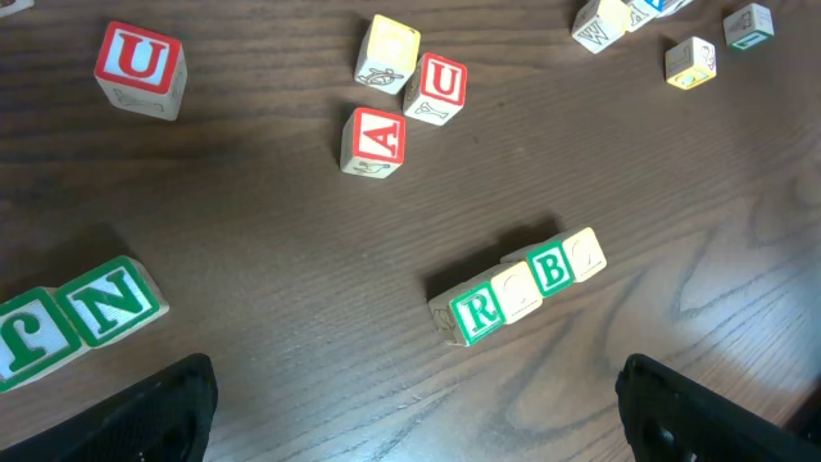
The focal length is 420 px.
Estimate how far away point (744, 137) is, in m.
0.429
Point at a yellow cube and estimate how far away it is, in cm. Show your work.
Pixel: (690, 58)
Endpoints: (691, 39), (691, 87)
Apparent size = 87 - 39 = 48 px
Physical size ~ 4.3 cm
Depth = focal length * physical size / apparent size = 420 * 4.3 / 48 = 37.6 cm
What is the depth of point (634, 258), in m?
0.339
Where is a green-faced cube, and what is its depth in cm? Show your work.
Pixel: (112, 300)
Endpoints: (93, 270), (130, 333)
Apparent size = sqrt((130 - 93)**2 + (333 - 270)**2) = 73 px
Physical size ~ 3.1 cm
Depth = focal length * physical size / apparent size = 420 * 3.1 / 73 = 17.8 cm
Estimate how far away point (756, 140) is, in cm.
43.5
